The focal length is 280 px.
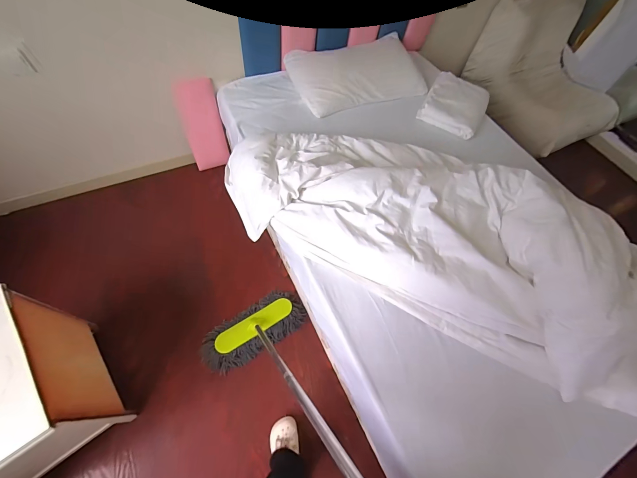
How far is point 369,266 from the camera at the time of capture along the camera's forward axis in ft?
3.006

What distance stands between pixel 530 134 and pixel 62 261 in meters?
2.812

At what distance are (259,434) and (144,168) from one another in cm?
158.7

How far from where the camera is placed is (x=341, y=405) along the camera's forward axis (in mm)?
1154

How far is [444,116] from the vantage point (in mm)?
1359

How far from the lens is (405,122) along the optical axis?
1.412 m

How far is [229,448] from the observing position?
1.089 m

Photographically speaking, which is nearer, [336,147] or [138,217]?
[336,147]

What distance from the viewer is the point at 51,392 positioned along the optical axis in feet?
2.458

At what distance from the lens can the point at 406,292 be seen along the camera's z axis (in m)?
0.928

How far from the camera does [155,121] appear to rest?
192.2 cm

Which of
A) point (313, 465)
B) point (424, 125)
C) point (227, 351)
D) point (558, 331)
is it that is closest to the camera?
point (558, 331)

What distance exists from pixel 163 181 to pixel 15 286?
86.2cm

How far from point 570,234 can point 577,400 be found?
18.28 inches

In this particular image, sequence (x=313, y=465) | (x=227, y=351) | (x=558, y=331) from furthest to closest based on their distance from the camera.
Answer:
1. (x=227, y=351)
2. (x=313, y=465)
3. (x=558, y=331)

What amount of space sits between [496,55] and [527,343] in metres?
1.794

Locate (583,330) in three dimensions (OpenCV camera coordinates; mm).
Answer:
(711, 246, 761)

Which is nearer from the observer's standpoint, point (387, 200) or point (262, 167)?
point (387, 200)

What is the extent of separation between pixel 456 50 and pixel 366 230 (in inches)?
71.71

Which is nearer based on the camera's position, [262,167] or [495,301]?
[495,301]

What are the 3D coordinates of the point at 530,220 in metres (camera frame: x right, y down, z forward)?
(0.670, -0.058, 0.896)

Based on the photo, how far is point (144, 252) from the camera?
5.750 feet

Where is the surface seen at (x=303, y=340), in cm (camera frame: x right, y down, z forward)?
(-6.9, 46.0, 128.3)
